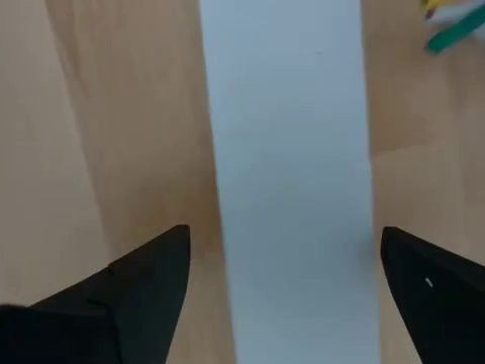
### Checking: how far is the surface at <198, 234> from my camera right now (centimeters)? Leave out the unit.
12.8

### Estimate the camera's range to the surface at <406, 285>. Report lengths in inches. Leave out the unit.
3.4

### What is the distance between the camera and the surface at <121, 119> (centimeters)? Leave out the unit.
12.9

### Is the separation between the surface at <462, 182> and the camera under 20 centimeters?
Yes

